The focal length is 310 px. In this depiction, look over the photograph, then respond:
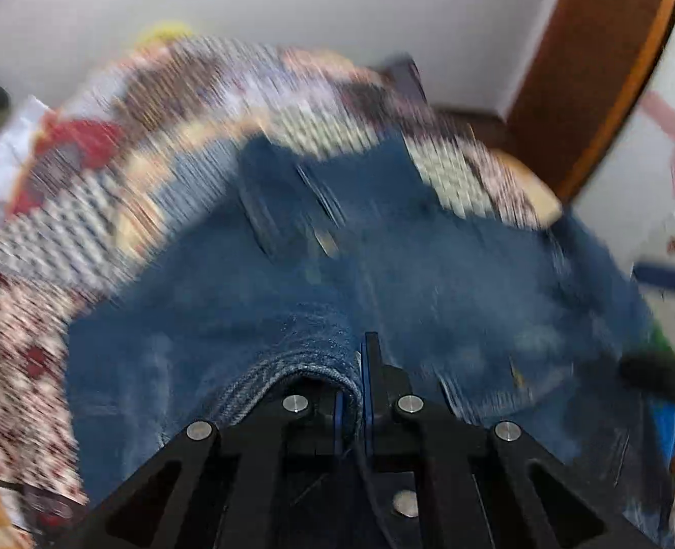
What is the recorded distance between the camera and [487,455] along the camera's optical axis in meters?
0.061

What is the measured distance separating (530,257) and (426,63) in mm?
1633

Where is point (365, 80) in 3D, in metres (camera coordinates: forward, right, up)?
(0.531, 0.052, 0.382)

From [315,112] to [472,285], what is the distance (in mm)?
276

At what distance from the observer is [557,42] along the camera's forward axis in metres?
1.187

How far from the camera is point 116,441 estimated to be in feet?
0.496

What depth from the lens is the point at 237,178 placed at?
0.741ft

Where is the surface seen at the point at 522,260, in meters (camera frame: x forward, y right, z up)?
(0.291, 0.195, 0.014)

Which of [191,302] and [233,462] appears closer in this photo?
[233,462]

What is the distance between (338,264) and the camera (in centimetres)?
24.3

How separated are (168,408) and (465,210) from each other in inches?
13.38

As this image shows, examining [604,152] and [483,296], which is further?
[604,152]

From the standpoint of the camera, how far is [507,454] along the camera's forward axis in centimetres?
5.6

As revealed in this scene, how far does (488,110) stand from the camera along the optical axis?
1.848m

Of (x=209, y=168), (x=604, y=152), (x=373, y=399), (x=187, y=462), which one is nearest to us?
(x=187, y=462)

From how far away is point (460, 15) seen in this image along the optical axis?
3.832 feet

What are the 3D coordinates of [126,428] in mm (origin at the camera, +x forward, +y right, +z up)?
(160, -146, -107)

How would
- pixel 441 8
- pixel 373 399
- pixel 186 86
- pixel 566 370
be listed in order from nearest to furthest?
1. pixel 373 399
2. pixel 566 370
3. pixel 186 86
4. pixel 441 8

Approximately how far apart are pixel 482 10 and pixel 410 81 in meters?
0.728

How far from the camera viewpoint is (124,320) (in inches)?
7.97

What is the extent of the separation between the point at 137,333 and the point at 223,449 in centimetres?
17.9

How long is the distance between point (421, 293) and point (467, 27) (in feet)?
6.060

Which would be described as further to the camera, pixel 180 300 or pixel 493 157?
pixel 493 157
